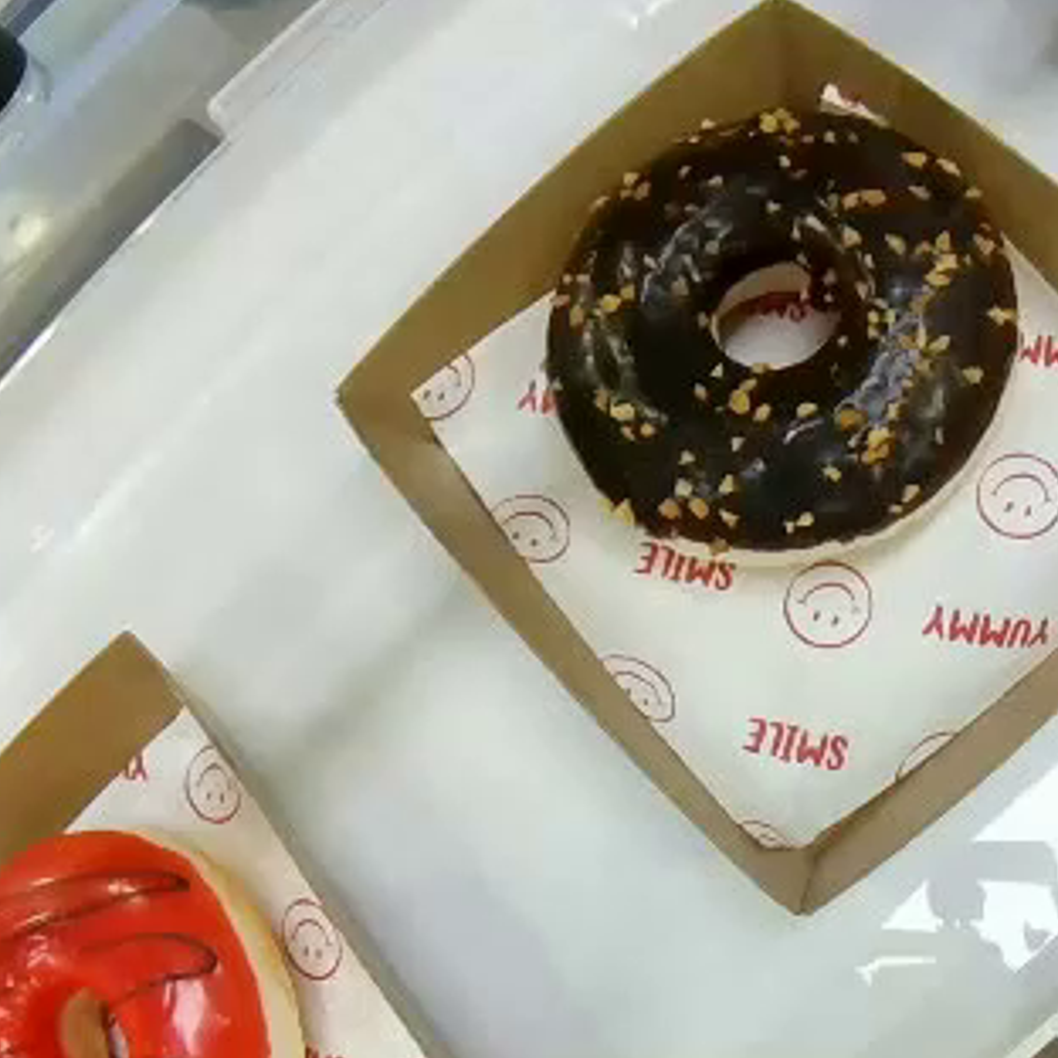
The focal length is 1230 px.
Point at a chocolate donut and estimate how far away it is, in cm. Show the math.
Position in the image: (707, 449)
Endpoints: (551, 330), (1015, 330)
Span in the image = 1015 − 551 = 464 px
Actual span ≈ 8.9 cm
Depth = focal length × actual span ÷ span in the image = 1230 × 8.9 ÷ 464 = 23.6 cm
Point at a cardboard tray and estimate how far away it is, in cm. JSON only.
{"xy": [774, 52], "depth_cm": 23.6}
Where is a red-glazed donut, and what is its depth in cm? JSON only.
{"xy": [113, 934], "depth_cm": 23.6}
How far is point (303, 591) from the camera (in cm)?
27.1
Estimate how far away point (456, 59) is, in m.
0.282
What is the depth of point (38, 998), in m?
0.238
